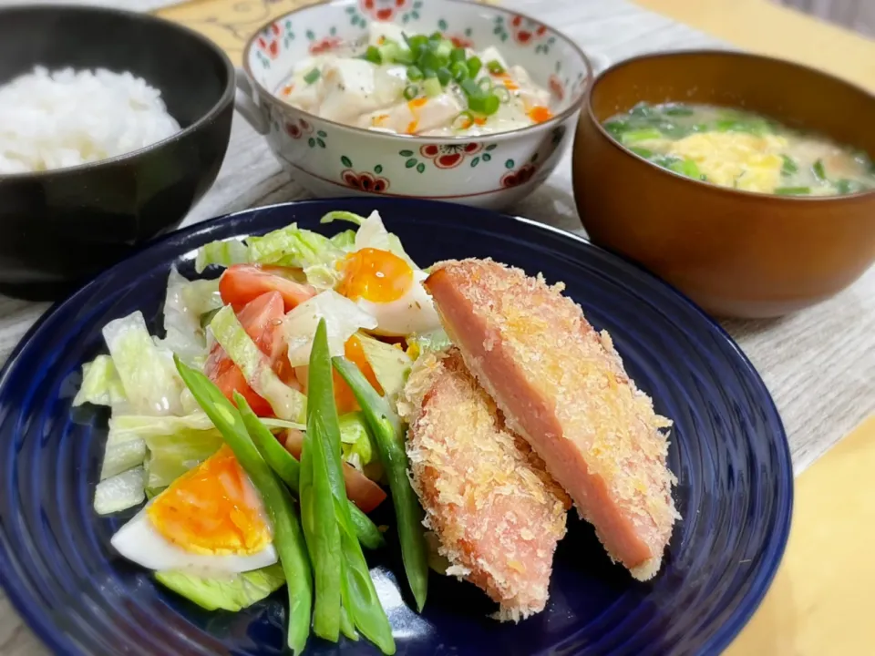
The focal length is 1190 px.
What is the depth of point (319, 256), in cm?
41.5
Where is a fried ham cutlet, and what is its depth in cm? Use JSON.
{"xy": [564, 402], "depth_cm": 34.5}
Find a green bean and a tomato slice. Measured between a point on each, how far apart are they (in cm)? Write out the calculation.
Green bean: pixel (396, 476), depth ≈ 35.4 cm
Tomato slice: pixel (265, 340), depth ≈ 38.0 cm
Difference in the image plane ≈ 5.8 cm
Depth difference = 38.0 − 35.4 = 2.6 cm
Total distance = √(difference in the image plane² + depth difference²) = √(5.8² + 2.6²) = 6.4 cm
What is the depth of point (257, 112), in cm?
47.2
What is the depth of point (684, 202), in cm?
40.7
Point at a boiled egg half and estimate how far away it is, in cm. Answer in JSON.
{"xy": [201, 524], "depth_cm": 33.7}
